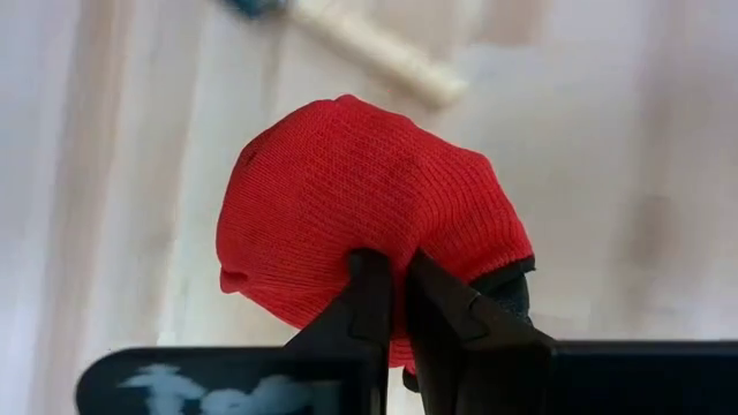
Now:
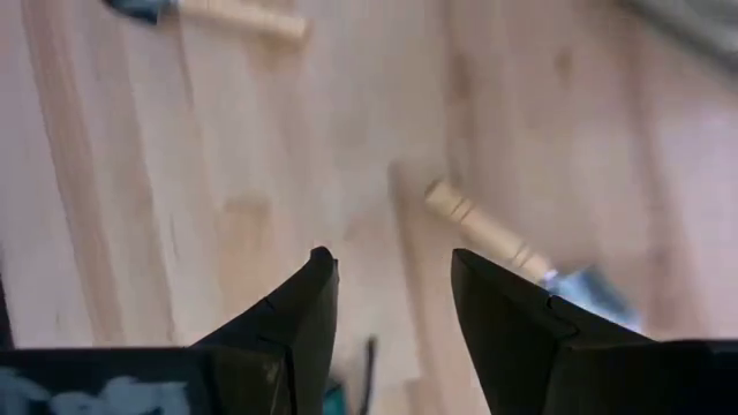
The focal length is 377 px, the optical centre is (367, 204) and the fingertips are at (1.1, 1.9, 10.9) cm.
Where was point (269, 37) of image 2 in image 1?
[399, 82]
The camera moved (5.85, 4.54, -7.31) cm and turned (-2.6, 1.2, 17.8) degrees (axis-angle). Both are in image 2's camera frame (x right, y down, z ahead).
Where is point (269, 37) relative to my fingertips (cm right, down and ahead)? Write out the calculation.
In image 1: (399, 82)
Lens distortion: small
Without the rotation = (399, 82) rotated by (2.6, -1.2, -17.8) degrees = (350, 60)
Shift in x = 350 - 269 = 81 px
Pixels from centre = 350 - 367 = -17 px
Depth = (focal length * move right - pixels from centre * move ahead) / shift = (377 * 5.85 - (-17) * (-7.31)) / 81 = (2205.45 - 124.27) / 81 = 2081.18 / 81 = 25.7 cm
Right of the camera = (x - centre x) * depth / focal length = (269 - 367) * 25.7 / 377 = -6.7 cm
Down from the camera = (y - centre y) * depth / focal length = (37 - 204) * 25.7 / 377 = -11.4 cm
Offset = (right, down, depth) - fingertips = (-6.7, -11.4, 25.7) - (1.1, 1.9, 10.9) = (-7.8, -13.3, 14.8) cm
If I closed now, would that point be between the fingertips? no
